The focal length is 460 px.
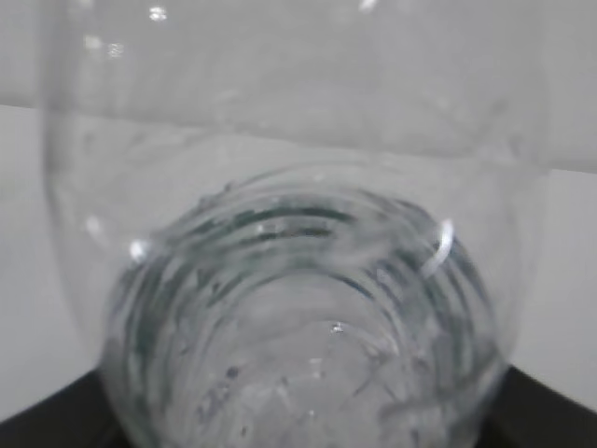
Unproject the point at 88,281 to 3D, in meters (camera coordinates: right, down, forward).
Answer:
(-0.130, 0.045, 0.281)

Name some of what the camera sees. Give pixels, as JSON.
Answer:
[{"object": "ribbed bottle", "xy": [298, 309]}]

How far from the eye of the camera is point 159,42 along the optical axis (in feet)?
1.402

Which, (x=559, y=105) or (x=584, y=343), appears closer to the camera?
(x=584, y=343)

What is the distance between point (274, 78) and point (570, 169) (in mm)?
274

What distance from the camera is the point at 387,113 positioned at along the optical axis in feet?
1.362

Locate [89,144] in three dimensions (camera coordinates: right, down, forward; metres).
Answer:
(-0.193, -0.057, 0.419)

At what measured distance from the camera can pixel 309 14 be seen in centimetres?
37.9

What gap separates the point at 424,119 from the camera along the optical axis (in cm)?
41.0

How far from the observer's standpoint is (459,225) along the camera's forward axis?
0.325 meters

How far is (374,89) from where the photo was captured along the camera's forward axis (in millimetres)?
405

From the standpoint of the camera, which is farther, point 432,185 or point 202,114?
point 202,114

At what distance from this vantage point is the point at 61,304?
26.5 cm

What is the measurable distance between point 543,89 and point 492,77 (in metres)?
0.041

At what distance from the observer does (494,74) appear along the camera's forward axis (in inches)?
14.53

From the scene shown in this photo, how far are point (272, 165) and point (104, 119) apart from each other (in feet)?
0.648

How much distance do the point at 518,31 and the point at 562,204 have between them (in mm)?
134

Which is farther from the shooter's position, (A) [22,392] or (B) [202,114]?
(B) [202,114]
